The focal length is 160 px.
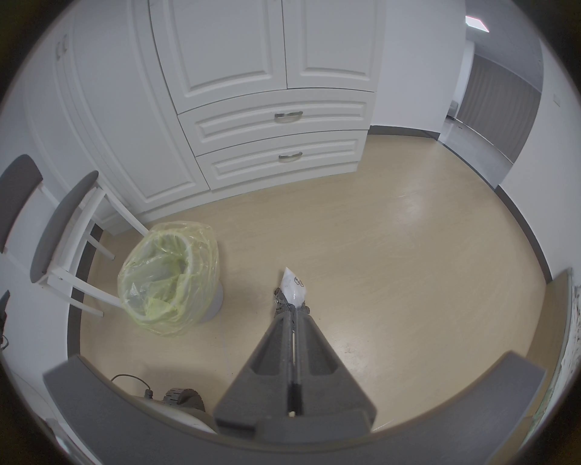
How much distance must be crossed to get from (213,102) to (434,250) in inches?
41.35

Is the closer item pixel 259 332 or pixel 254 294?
pixel 259 332

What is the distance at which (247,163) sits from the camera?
0.642m

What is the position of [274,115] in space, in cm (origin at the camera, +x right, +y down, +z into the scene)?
(-5.9, -44.2, 50.6)

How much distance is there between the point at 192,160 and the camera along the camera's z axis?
1.807 feet

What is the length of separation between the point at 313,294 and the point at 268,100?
0.687m

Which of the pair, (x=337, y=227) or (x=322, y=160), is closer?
(x=337, y=227)

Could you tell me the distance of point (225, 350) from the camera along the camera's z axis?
1.274 ft

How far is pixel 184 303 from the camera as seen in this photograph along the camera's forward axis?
25.9 cm

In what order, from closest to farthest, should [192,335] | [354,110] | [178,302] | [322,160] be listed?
[178,302], [192,335], [354,110], [322,160]

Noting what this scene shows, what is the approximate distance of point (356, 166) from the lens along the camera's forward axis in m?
0.822

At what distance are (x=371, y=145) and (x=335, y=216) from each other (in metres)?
0.876

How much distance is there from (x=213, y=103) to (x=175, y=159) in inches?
10.72

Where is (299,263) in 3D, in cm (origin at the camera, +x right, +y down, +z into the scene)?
(3.1, 10.8, 55.2)

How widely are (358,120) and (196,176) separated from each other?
2.540ft

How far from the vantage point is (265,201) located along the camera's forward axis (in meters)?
0.742

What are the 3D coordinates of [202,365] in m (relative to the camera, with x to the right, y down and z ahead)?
(-0.272, 0.411, 0.355)

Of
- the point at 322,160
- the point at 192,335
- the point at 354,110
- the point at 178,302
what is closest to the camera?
the point at 178,302

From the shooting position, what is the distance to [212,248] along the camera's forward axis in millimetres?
377

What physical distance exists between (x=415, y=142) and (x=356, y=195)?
50.55 inches

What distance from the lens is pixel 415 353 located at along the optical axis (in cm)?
34.0

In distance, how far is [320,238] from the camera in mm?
608
